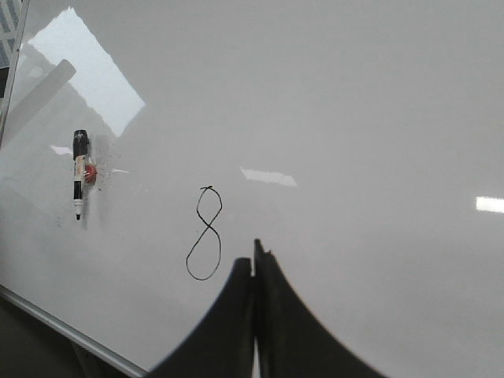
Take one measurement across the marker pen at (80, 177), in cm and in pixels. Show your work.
True span ~ 13.3 cm
Opposite edges: (80, 130), (80, 216)
Span in the image = 216 - 130 = 86 px
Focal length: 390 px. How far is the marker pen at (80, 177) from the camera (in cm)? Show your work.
Distance from the camera = focal length * true span / span in the image = 390 * 13.3 / 86 = 60.3 cm
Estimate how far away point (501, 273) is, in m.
0.30
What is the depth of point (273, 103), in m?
0.44
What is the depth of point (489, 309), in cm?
30.8
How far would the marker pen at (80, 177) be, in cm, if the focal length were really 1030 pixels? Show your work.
Distance from the camera = focal length * true span / span in the image = 1030 * 13.3 / 86 = 159.3 cm
